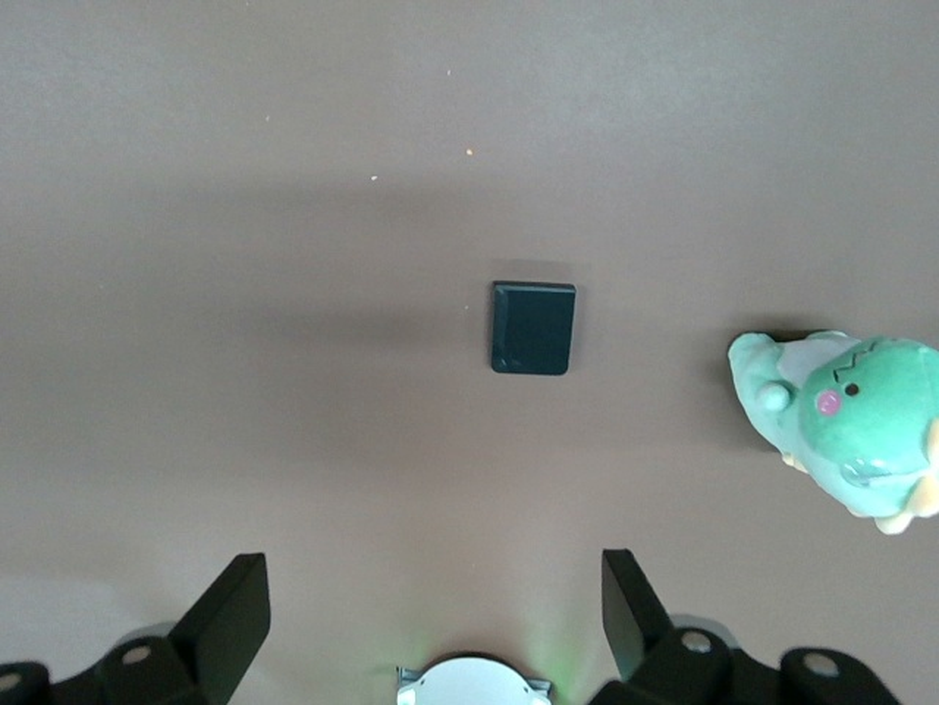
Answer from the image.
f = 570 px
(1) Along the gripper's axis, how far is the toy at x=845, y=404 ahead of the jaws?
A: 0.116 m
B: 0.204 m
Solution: B: 0.204 m
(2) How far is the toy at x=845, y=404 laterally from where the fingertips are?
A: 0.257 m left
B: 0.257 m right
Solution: B: 0.257 m right
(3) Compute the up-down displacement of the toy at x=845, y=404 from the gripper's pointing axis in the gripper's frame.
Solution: 0.003 m up
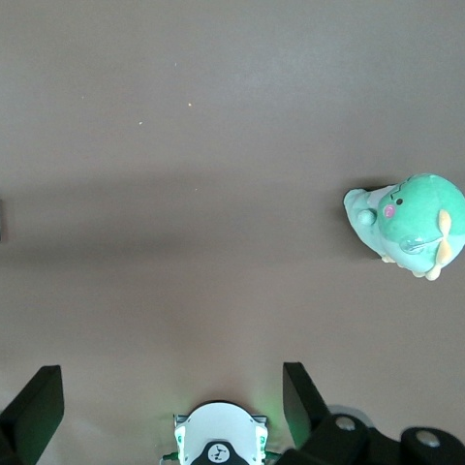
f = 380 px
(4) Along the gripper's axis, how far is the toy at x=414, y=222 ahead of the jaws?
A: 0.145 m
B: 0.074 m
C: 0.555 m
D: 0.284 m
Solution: D: 0.284 m
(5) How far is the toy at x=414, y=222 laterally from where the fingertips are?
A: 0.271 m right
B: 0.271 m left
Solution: A: 0.271 m right
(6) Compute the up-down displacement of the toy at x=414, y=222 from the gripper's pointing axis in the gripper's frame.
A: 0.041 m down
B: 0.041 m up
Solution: B: 0.041 m up
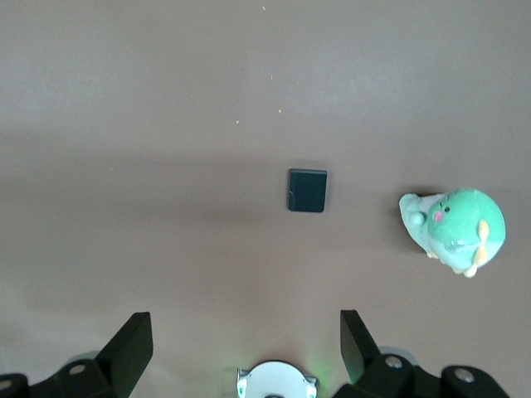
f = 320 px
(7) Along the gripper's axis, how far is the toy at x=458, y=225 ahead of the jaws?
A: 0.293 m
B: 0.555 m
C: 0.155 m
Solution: A: 0.293 m
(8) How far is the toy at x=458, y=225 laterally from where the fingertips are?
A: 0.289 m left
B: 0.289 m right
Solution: B: 0.289 m right
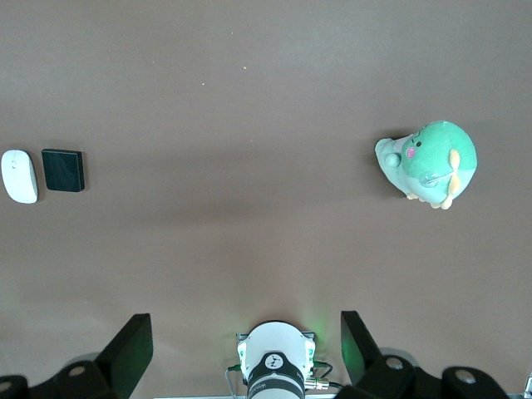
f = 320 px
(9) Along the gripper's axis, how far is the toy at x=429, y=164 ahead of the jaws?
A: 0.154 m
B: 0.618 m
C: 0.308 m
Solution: C: 0.308 m
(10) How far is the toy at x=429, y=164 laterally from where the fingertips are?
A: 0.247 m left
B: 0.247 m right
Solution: B: 0.247 m right
